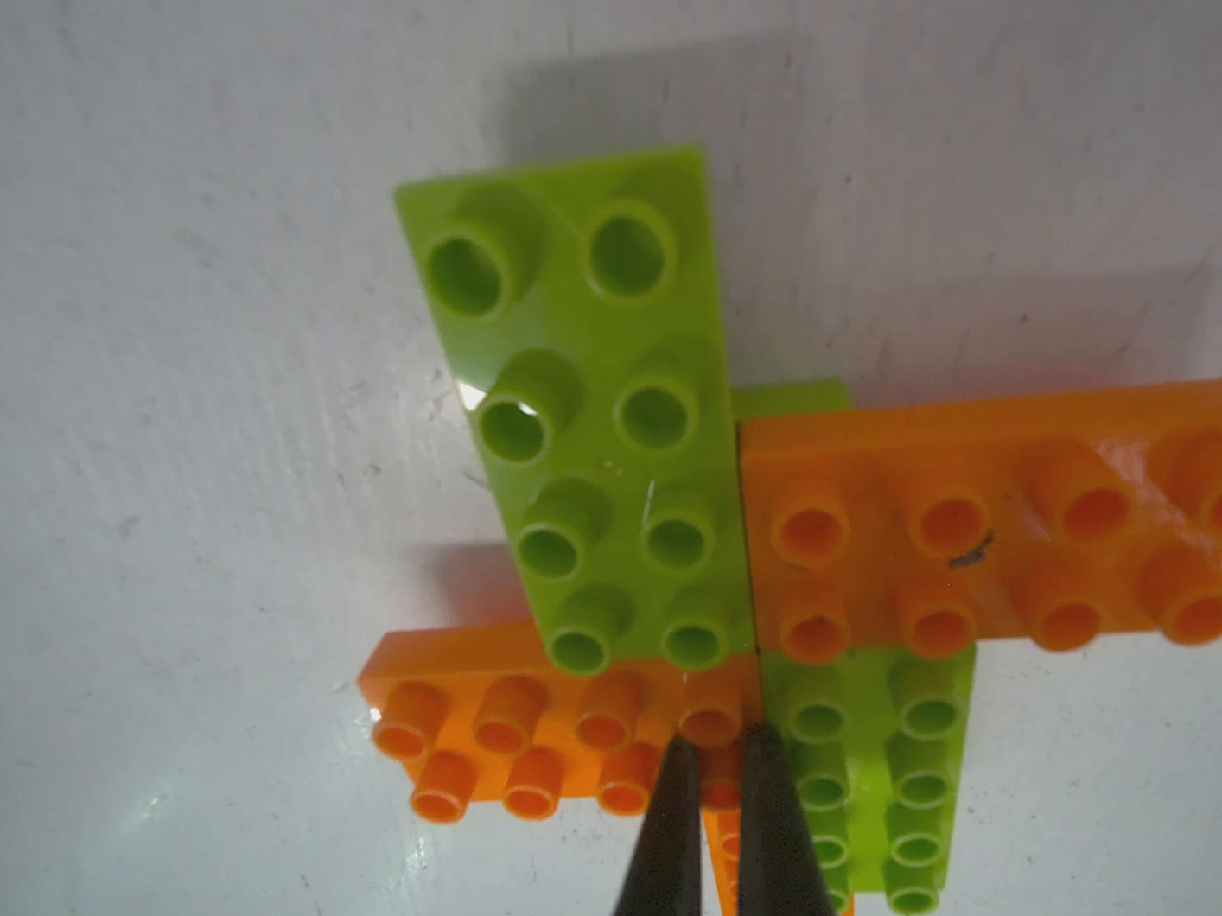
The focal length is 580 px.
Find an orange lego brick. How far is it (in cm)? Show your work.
Position in the image: (1059, 520)
Edges: (1016, 399), (1036, 642)
Size in pixels = √((1036 − 1016)² + (642 − 399)²) = 244 px
Physical size ≈ 3.0 cm
Depth = focal length × physical size ÷ size in pixels = 580 × 3.0 ÷ 244 = 7.1 cm
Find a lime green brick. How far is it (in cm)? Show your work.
Position in the image: (564, 257)
Edges: (475, 435), (729, 404)
Size in pixels = √((729 − 475)² + (435 − 404)²) = 256 px
Physical size ≈ 3.0 cm
Depth = focal length × physical size ÷ size in pixels = 580 × 3.0 ÷ 256 = 6.8 cm
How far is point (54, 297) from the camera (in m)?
0.085
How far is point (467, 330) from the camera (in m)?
0.065
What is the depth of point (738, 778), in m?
0.092
